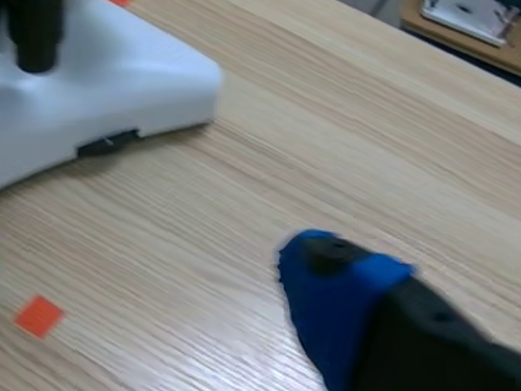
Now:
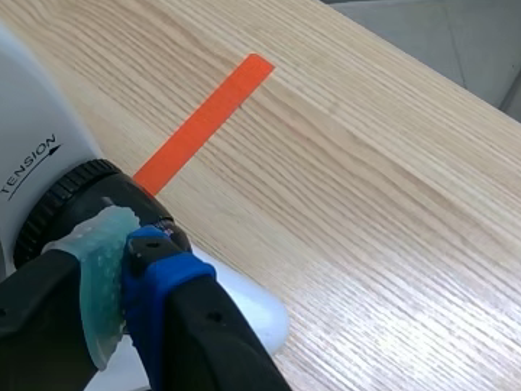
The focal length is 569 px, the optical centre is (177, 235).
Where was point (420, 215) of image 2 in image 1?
[295, 49]
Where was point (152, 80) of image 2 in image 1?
out of view
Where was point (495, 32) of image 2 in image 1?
hidden
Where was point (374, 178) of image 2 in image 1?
[258, 29]
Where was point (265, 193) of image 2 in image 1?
[179, 35]
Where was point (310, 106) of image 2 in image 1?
out of view
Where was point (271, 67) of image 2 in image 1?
out of view
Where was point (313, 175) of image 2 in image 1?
[213, 26]
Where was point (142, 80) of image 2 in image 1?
out of view
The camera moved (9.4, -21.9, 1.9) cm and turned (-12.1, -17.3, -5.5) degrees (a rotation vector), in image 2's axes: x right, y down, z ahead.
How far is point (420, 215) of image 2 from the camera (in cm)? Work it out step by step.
Match in image 1: (295, 49)
Lens distortion: small
With the camera's turn undone = (295, 49) rotated by (12.1, 17.3, 5.5) degrees = (548, -108)
Shift in y = -108 - 215 = -323 px
Pixels from centre = -108 - 235 = -343 px
Depth = (focal length * move down - pixels from centre * move ahead) / shift = (569 * (-21.9) - (-343) * 1.9) / (-323) = (-12461.1 - (-651.7)) / (-323) = -11809.4 / (-323) = 36.6 cm
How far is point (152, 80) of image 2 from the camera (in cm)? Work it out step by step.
Match in image 1: out of view, so can't triangulate
Depth ≈ 40.5 cm
